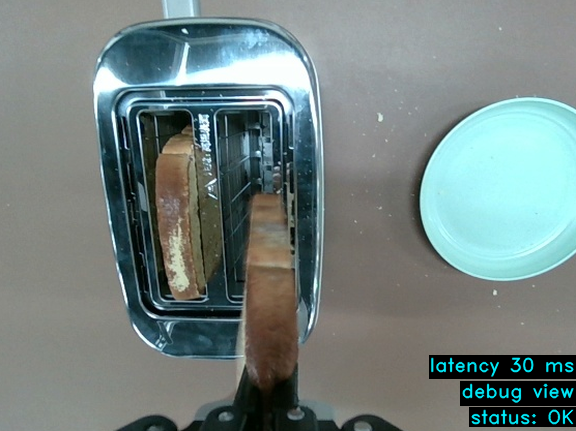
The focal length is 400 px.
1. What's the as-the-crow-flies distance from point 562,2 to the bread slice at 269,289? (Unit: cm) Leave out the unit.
44.3
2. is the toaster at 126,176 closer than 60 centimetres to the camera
Yes
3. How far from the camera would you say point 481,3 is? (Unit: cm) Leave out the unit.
39.9
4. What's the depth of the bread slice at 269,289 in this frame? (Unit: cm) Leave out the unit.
14.1
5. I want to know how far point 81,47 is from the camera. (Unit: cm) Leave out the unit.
43.2
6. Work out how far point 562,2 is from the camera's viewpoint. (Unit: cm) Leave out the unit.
39.4
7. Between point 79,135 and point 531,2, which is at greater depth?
point 79,135
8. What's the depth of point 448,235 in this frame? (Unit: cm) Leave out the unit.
45.0
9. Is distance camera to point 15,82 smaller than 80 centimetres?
Yes
